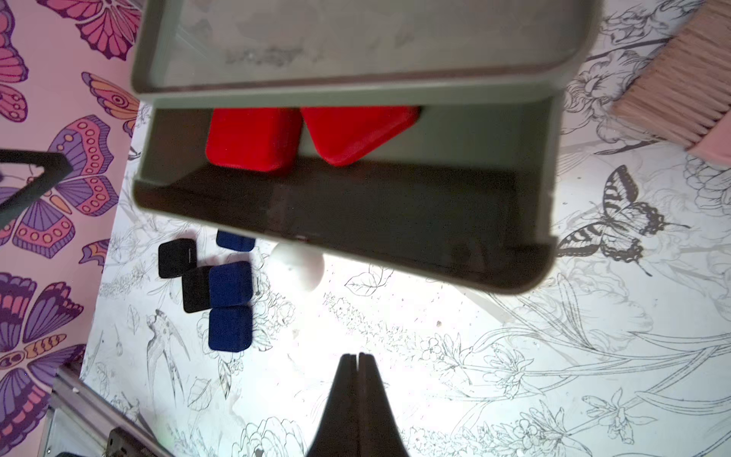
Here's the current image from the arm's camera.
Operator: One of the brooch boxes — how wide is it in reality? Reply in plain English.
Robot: Best guess: 0.061 m.
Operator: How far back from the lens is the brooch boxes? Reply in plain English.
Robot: The camera is 0.349 m from the brooch boxes.
